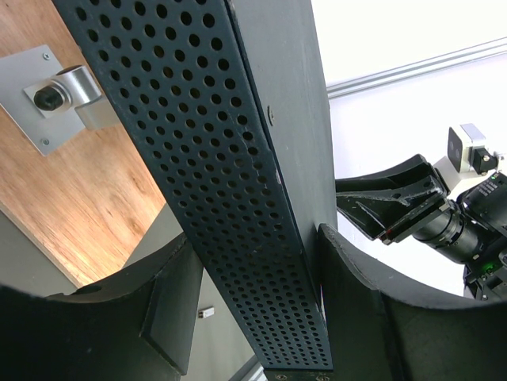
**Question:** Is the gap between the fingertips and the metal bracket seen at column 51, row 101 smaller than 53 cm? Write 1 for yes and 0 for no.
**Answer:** 1

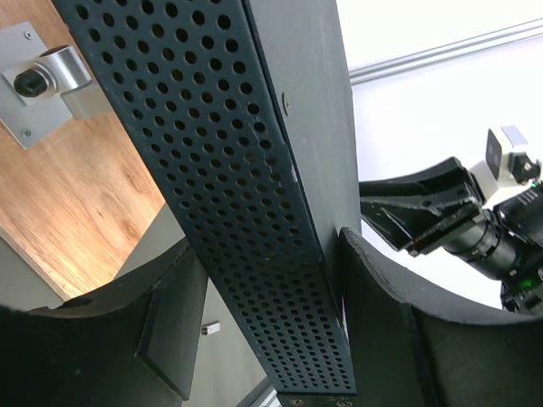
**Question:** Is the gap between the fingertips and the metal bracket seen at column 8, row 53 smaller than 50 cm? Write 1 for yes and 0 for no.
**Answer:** 1

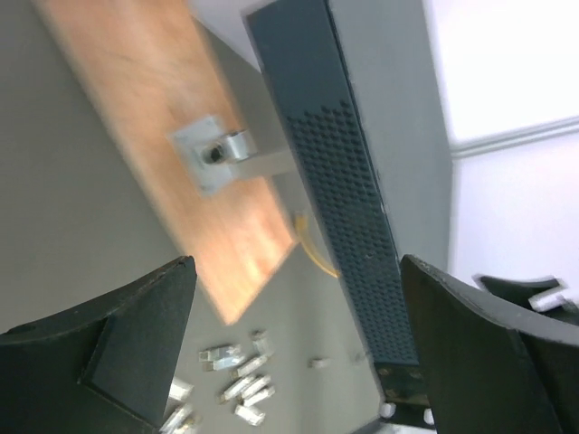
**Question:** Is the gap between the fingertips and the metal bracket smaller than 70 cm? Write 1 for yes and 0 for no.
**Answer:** 1

